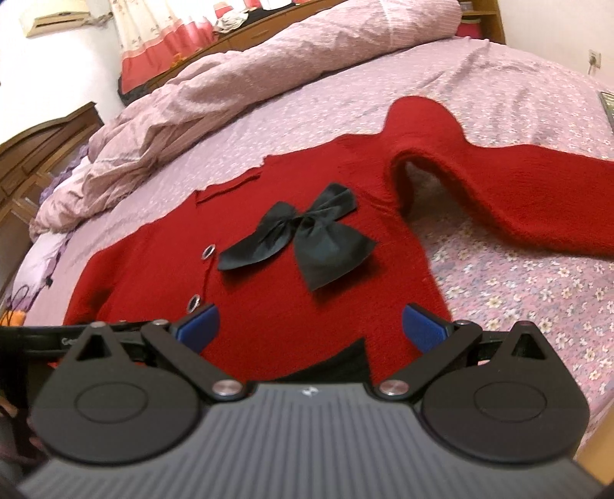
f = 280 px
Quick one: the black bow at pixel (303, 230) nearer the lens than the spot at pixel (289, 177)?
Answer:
yes
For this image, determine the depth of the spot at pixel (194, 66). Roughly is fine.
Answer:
around 104 cm
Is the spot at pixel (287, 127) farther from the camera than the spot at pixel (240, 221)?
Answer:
yes
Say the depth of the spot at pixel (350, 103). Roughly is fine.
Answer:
around 49 cm
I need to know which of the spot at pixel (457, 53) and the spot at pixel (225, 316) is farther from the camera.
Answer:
the spot at pixel (457, 53)
